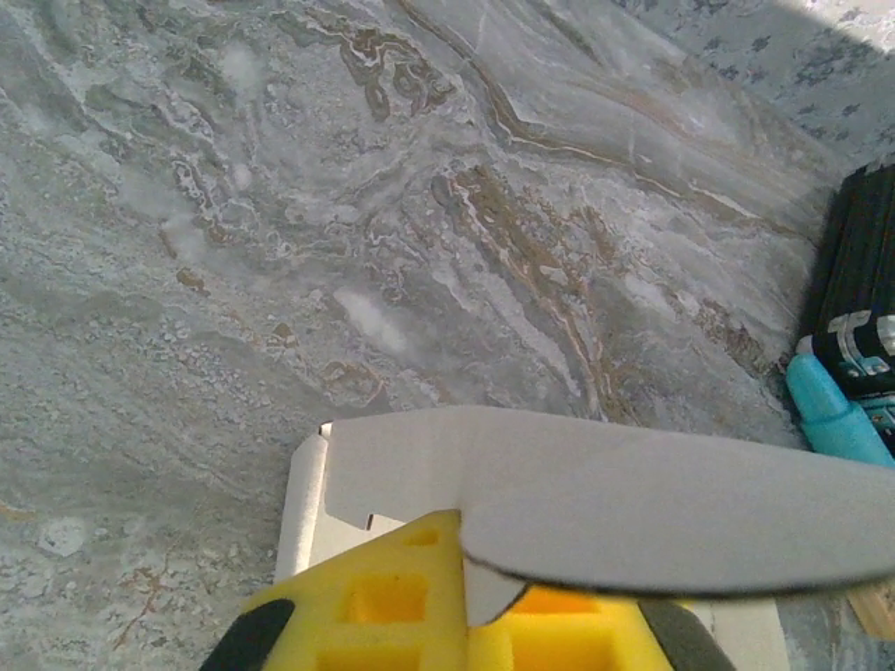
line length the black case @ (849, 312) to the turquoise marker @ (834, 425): 67mm
